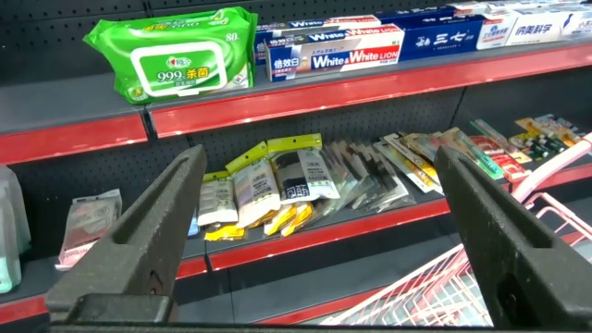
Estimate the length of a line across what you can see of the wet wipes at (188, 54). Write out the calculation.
Real size ≈ 18.6 cm
Edges: (109, 63), (252, 48)
Apparent size = √((252 - 109)² + (63 - 48)²) = 144 px
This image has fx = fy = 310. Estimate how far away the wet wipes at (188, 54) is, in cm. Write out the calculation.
Depth = focal length × real size / apparent size = 310 × 18.6 / 144 = 40.0 cm
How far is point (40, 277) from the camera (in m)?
0.700
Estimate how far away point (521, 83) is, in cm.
97.2
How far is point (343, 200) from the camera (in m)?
0.756
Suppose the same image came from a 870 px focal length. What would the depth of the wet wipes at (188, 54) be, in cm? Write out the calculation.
Depth = focal length × real size / apparent size = 870 × 18.6 / 144 = 112.4 cm
